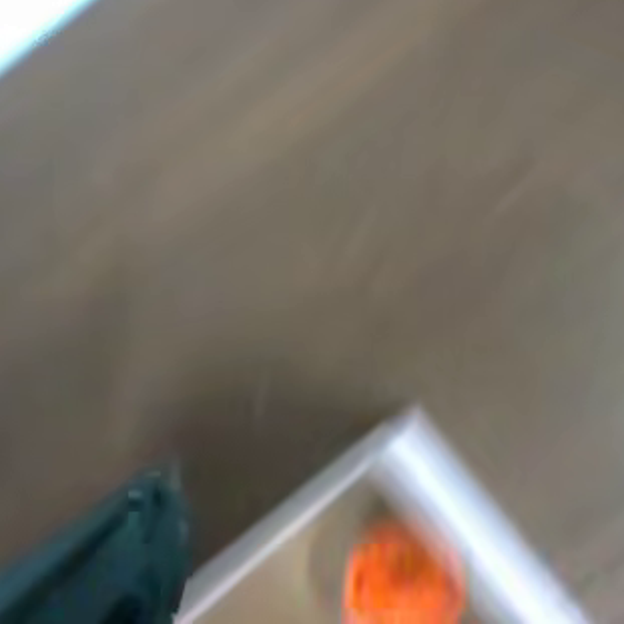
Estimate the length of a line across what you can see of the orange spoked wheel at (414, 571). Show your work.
Real size ≈ 4.8 cm
Edge pixels: (348, 571), (460, 571)
Size in pixels = 460 - 348 = 112 px
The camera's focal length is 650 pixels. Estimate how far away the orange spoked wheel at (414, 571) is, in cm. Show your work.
Distance = focal length · real size / size in pixels = 650 · 4.8 / 112 = 27.9 cm
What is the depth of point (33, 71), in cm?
36.3
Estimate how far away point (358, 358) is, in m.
0.316
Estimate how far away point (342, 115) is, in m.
0.337
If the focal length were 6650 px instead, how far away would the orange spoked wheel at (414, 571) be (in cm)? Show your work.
Distance = focal length · real size / size in pixels = 6650 · 4.8 / 112 = 285.0 cm
